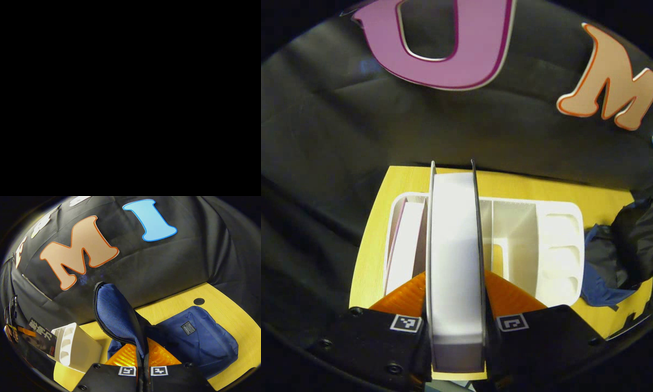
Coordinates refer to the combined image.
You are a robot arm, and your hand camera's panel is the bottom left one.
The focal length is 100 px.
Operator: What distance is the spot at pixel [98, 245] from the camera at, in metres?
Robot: 0.331 m.
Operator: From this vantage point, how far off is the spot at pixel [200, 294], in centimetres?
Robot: 37.3 cm.
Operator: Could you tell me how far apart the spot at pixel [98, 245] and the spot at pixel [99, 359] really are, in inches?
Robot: 20.5 in.
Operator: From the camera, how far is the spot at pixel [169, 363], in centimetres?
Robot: 6.4 cm.
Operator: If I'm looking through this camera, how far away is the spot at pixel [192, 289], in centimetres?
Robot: 43.3 cm.
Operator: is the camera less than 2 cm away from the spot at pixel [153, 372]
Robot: No.
